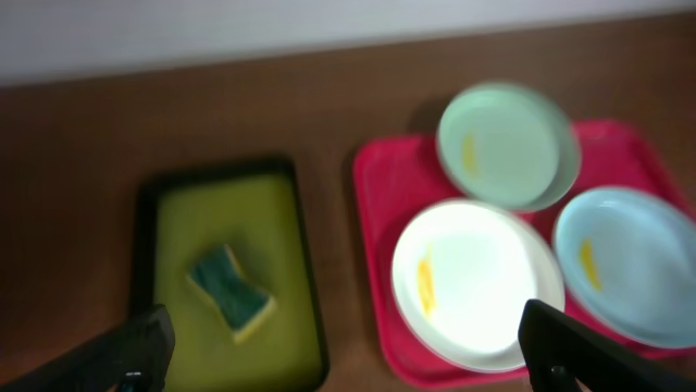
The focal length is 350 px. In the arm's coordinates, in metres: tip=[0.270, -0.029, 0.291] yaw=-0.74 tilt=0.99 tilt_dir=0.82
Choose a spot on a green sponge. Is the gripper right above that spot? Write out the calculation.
Green sponge: pixel (243, 303)
Going straight down, the gripper lands at: (342, 382)
Gap right in the picture ≈ -0.103 m
Gap up in the picture ≈ 0.071 m
Picture right, in the arm's axes = (cos(yaw), sin(yaw)) = (cos(-0.74), sin(-0.74)) = (0.738, -0.674)
Picture up, in the arm's axes = (-sin(yaw), cos(yaw)) = (0.674, 0.738)
Move = gap right · picture right + gap up · picture up = -0.103 · (0.738, -0.674) + 0.071 · (0.674, 0.738) = (-0.028, 0.122) m
Goal = tip + move = (0.270, -0.029) + (-0.028, 0.122) = (0.242, 0.093) m
Length of the move = √((-0.028)² + 0.122²) = 0.125 m
Lined up (within 0.02 m)? 0.125 ≥ 0.02, so no
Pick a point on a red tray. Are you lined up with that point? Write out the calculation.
Red tray: pixel (399, 179)
Going straight down, the gripper lands at: (342, 382)
Gap right in the picture ≈ 0.073 m
Gap up in the picture ≈ 0.242 m
Picture right, in the arm's axes = (cos(yaw), sin(yaw)) = (cos(-0.74), sin(-0.74)) = (0.738, -0.674)
Picture up, in the arm's axes = (-sin(yaw), cos(yaw)) = (0.674, 0.738)
Move = gap right · picture right + gap up · picture up = 0.073 · (0.738, -0.674) + 0.242 · (0.674, 0.738) = (0.217, 0.129) m
Goal = tip + move = (0.270, -0.029) + (0.217, 0.129) = (0.487, 0.100) m
Length of the move = √(0.217² + 0.129²) = 0.252 m
Lined up (within 0.02 m)? 0.252 ≥ 0.02, so no
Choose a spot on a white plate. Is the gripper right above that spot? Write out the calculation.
White plate: pixel (494, 268)
Going straight down, the gripper lands at: (342, 382)
Gap right in the picture ≈ 0.175 m
Gap up in the picture ≈ 0.119 m
Picture right, in the arm's axes = (cos(yaw), sin(yaw)) = (cos(-0.74), sin(-0.74)) = (0.738, -0.674)
Picture up, in the arm's axes = (-sin(yaw), cos(yaw)) = (0.674, 0.738)
Move = gap right · picture right + gap up · picture up = 0.175 · (0.738, -0.674) + 0.119 · (0.674, 0.738) = (0.209, -0.030) m
Goal = tip + move = (0.270, -0.029) + (0.209, -0.030) = (0.479, -0.059) m
Length of the move = √(0.209² + (-0.030)²) = 0.211 m
Lined up (within 0.02 m)? 0.211 ≥ 0.02, so no
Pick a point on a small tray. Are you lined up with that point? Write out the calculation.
Small tray: pixel (228, 203)
Going straight down, the gripper lands at: (342, 382)
Gap right in the picture ≈ -0.145 m
Gap up in the picture ≈ 0.201 m
Picture right, in the arm's axes = (cos(yaw), sin(yaw)) = (cos(-0.74), sin(-0.74)) = (0.738, -0.674)
Picture up, in the arm's axes = (-sin(yaw), cos(yaw)) = (0.674, 0.738)
Move = gap right · picture right + gap up · picture up = -0.145 · (0.738, -0.674) + 0.201 · (0.674, 0.738) = (0.028, 0.246) m
Goal = tip + move = (0.270, -0.029) + (0.028, 0.246) = (0.298, 0.217) m
Length of the move = √(0.028² + 0.246²) = 0.248 m
Lined up (within 0.02 m)? 0.248 ≥ 0.02, so no
